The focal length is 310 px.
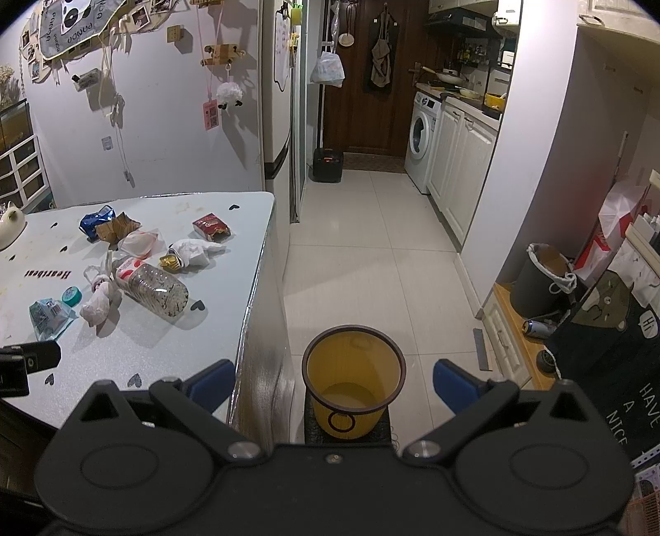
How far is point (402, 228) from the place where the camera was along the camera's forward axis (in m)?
2.132

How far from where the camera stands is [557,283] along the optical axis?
102.0 centimetres

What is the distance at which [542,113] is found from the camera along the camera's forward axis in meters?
0.894

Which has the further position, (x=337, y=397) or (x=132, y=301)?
(x=337, y=397)

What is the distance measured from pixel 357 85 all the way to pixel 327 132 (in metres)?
0.602

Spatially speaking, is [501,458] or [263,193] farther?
[263,193]

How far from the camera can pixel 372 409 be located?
0.641m

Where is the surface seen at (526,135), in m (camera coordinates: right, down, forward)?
(0.827, -0.662, 1.036)

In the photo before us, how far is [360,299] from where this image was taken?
1.609 m

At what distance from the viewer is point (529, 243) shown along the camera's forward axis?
3.919ft

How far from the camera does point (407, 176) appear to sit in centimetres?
283.6

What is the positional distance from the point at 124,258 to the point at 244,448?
24.21 inches

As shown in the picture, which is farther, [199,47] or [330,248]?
[330,248]

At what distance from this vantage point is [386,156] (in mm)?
3126

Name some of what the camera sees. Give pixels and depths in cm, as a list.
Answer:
- grey bucket [540, 280]: 107.4 cm
- yellow bin [353, 377]: 93.5 cm
- washing machine [423, 140]: 234.1 cm

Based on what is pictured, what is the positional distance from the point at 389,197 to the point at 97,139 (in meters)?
2.146

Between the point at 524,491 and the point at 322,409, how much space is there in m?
0.724

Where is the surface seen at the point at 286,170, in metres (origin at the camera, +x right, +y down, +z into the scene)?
(-0.269, -0.622, 1.546)
